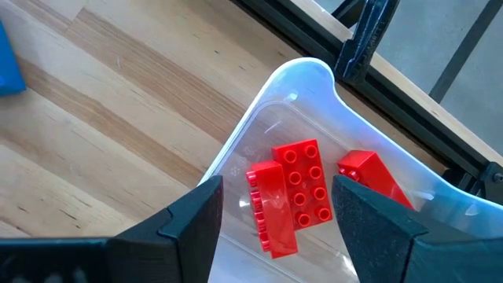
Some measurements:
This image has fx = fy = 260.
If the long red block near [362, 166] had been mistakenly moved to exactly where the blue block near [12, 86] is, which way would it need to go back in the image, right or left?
right
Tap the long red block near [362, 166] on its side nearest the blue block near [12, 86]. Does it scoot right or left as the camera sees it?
right
